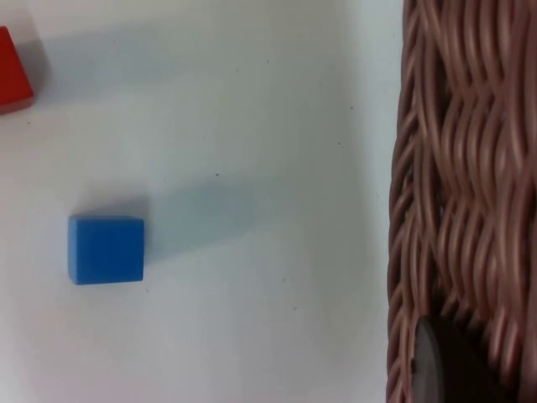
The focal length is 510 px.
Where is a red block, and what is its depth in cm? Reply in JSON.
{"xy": [15, 90], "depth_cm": 21.0}
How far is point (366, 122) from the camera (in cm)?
32.5
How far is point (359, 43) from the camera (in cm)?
32.2
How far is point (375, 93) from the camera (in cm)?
32.8
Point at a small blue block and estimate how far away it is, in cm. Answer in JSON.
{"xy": [105, 243], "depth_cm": 22.6}
